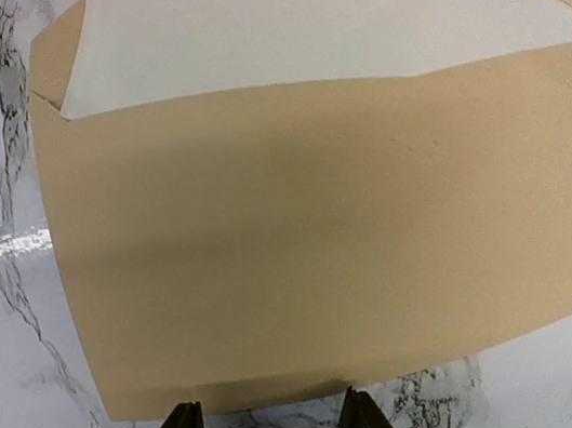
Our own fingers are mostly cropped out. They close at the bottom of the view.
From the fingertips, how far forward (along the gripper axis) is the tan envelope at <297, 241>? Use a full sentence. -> In the pointing direction, the distance still to close between the jaws and the tan envelope at <297, 241> is 2.6 cm.
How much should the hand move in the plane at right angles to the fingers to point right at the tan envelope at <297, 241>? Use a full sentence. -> To aim the arm at the tan envelope at <297, 241>, jog it 0.9 cm right and 4.2 cm up.
